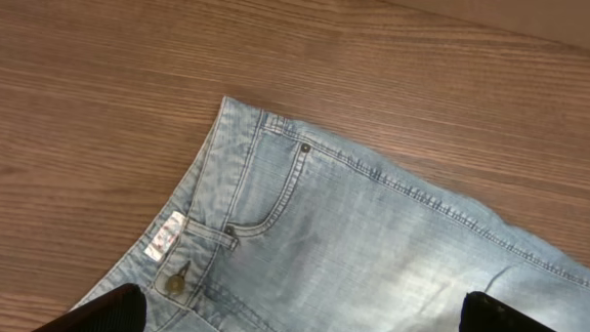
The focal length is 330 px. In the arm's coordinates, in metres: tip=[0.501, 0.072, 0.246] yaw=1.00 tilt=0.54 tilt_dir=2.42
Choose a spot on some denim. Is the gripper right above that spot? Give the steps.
Denim: at (339, 252)
Spot straight below the gripper: (281, 236)
Offset right in the picture: about 0.061 m
Offset up in the picture: about -0.017 m
Picture right, in the arm's axes = (cos(yaw), sin(yaw)) = (cos(1.00), sin(1.00)) = (0.540, 0.841)
Picture up, in the arm's axes = (-sin(yaw), cos(yaw)) = (-0.841, 0.540)
Move = offset right * picture right + offset up * picture up = 0.061 * (0.540, 0.841) + (-0.017) * (-0.841, 0.540) = (0.047, 0.042) m
Target = tip + move = (0.501, 0.072) + (0.047, 0.042) = (0.548, 0.114) m
Length of the move = sqrt(0.047^2 + 0.042^2) = 0.063 m
Lined up (within 0.02 m)? 0.063 >= 0.02, so no
